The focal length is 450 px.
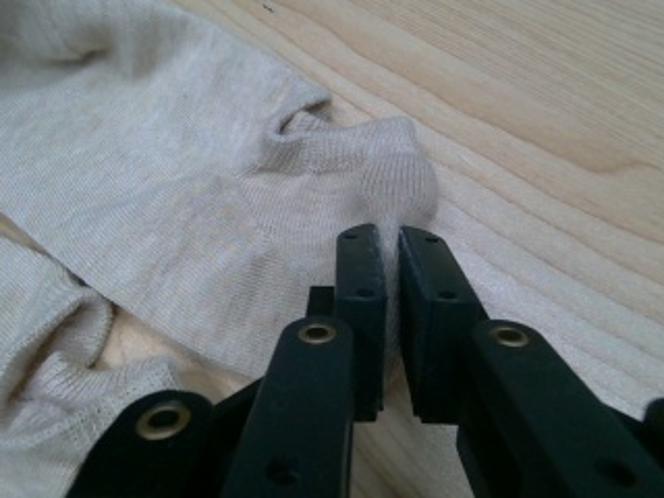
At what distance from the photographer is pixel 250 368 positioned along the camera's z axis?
9.1cm

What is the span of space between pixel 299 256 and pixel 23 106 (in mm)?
99

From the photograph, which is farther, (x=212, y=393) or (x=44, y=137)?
(x=44, y=137)

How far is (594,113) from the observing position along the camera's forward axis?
13.4cm

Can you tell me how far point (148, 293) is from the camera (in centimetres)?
9.9

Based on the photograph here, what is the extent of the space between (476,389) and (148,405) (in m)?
0.046

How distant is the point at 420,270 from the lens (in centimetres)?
8.1

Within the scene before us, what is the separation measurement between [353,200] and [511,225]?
0.146 ft

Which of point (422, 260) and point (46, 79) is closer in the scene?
point (422, 260)

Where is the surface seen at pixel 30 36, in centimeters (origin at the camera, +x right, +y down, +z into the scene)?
(-8.9, -6.3, 13.6)

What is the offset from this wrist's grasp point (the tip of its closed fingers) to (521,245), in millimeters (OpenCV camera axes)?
(36, -7, 3)

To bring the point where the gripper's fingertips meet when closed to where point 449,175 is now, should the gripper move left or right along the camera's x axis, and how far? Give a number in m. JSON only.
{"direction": "right", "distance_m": 0.020}

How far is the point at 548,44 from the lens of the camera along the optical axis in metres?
0.149

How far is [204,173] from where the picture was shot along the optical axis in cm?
11.4

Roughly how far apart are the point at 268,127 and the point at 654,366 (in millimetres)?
107

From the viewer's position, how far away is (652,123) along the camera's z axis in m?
0.130

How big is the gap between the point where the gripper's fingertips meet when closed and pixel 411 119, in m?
0.054

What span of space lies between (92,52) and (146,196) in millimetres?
67

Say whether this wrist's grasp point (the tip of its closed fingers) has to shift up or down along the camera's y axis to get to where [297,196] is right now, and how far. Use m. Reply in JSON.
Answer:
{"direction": "up", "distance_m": 0.019}

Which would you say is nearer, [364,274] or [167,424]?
[167,424]

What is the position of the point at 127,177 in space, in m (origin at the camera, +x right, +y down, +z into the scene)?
(-0.051, -0.018, 0.116)

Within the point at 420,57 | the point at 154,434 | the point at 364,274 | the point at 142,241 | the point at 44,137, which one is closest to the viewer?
the point at 154,434

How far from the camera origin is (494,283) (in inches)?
4.37

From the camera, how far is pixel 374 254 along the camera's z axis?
87 millimetres

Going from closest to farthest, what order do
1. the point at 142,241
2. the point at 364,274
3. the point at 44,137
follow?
the point at 364,274
the point at 142,241
the point at 44,137

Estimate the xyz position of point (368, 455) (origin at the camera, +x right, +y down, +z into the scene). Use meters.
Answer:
(0.008, 0.044, 0.096)
